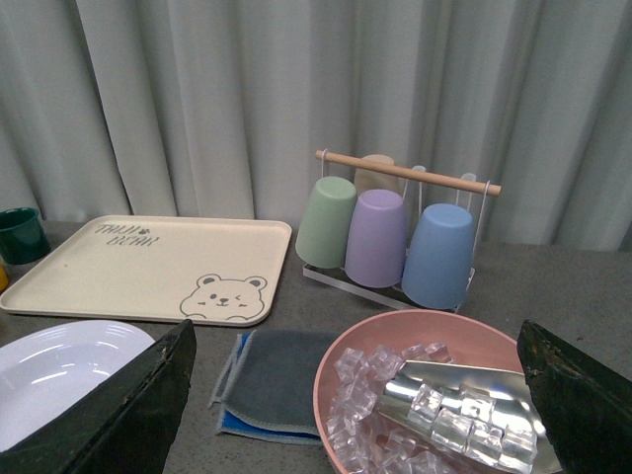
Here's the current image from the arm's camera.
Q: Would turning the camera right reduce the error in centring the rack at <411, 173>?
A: Yes.
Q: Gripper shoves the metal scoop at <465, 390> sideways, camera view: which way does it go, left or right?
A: Right.
